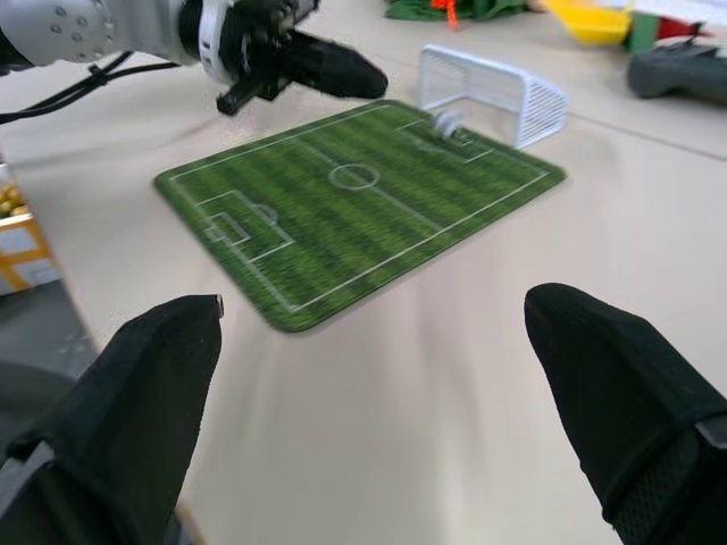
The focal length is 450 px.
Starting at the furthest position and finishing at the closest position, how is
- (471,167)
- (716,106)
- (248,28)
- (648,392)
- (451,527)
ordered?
(716,106), (471,167), (248,28), (451,527), (648,392)

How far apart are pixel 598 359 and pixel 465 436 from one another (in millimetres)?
110

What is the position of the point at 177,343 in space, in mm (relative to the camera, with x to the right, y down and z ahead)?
(-32, 13, 80)

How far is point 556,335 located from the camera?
8.7 centimetres

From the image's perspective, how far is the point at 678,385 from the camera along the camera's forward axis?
0.06 metres

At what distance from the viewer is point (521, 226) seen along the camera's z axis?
0.27 metres

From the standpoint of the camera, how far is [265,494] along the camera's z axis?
6.25 inches

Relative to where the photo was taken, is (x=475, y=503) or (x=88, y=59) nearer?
(x=475, y=503)

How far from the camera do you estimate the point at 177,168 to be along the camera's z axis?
34.6 centimetres

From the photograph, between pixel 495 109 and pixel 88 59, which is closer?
pixel 88 59

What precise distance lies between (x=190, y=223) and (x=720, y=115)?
450mm

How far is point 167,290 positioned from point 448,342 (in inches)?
5.92

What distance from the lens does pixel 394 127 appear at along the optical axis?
0.39 meters

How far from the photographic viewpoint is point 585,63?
0.50 m

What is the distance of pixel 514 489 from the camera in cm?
15.6

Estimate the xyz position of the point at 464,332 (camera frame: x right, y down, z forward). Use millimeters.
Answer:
(51, 29, 212)

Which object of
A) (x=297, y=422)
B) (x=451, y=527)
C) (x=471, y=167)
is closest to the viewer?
(x=451, y=527)

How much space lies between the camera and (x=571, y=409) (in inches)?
3.32

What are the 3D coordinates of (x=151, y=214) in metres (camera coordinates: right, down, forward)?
(-0.138, -0.038, 0.301)

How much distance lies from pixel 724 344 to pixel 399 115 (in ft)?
0.98

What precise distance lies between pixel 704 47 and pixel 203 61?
443 mm

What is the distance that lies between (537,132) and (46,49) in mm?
363

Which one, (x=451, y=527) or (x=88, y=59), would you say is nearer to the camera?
(x=451, y=527)
